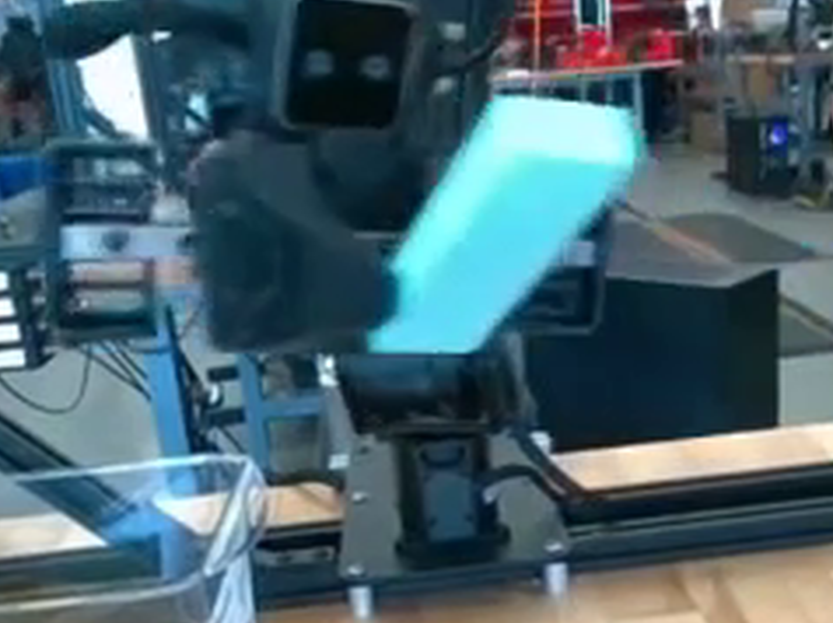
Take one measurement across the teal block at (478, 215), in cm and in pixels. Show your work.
Physical size: about 3.6 cm
Edges: (437, 188), (551, 264)
Size in pixels = sqrt((551 - 437)^2 + (264 - 188)^2) = 137 px
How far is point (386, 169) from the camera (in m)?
0.354
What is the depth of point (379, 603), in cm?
61.0
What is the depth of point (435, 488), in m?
0.624
